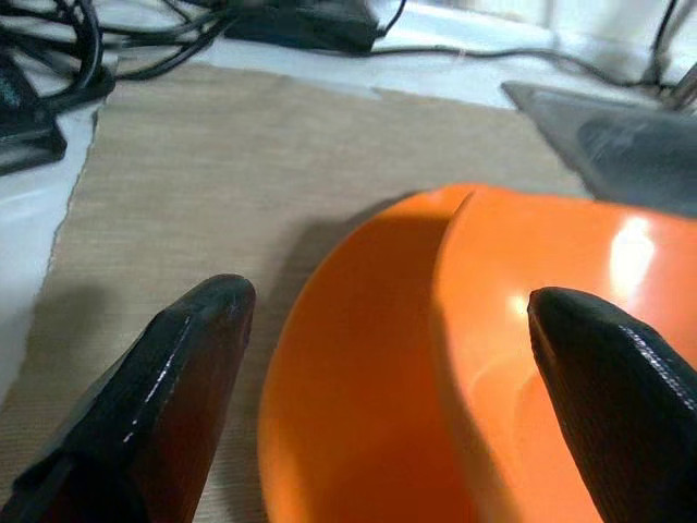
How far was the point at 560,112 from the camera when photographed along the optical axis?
0.431 metres

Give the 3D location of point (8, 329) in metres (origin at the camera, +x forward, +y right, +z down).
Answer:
(0.161, -0.127, 0.024)

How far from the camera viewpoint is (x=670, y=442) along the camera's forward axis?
0.060 meters

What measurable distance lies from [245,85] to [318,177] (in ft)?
0.356

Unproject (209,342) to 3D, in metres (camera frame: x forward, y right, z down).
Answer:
(0.075, -0.024, 0.013)

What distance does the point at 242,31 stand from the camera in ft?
1.197

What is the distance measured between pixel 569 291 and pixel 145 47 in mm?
327

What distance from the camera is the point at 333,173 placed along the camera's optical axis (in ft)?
0.885

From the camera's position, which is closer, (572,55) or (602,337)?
(602,337)

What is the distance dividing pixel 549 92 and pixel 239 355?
46.9cm

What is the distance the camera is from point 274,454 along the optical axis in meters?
0.133

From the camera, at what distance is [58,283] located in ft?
0.583

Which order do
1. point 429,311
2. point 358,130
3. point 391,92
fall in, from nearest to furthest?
point 429,311
point 358,130
point 391,92

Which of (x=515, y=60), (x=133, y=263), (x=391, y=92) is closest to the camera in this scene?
(x=133, y=263)

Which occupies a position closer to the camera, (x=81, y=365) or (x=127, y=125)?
(x=81, y=365)

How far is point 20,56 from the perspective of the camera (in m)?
0.259

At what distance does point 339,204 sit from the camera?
0.250 meters

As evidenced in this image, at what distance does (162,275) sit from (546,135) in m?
0.339

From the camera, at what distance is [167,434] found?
62 mm

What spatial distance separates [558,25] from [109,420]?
594mm

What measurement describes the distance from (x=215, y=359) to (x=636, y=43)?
0.661 metres

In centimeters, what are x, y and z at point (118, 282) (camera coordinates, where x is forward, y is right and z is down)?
(18.4, -9.9, 0.8)

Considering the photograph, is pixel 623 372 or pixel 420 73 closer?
pixel 623 372
